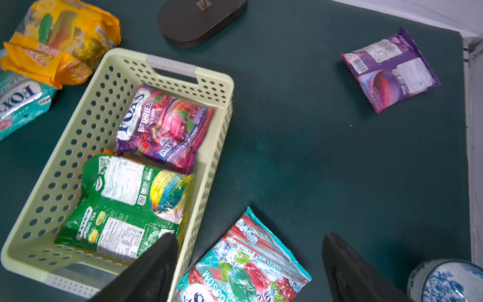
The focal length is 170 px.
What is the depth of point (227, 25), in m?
0.395
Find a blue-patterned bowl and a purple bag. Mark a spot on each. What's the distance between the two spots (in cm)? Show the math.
Blue-patterned bowl: at (446, 282), depth ≈ 22.6 cm
Purple bag: at (389, 70), depth ≈ 34.3 cm
Gap in the image plane ≈ 31.5 cm
Depth gap = 34.3 - 22.6 = 11.7 cm
Total distance = √(gap in the image plane² + depth gap²) = √(31.5² + 11.7²) = 33.6 cm
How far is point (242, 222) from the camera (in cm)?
27.4
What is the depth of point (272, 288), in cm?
24.9
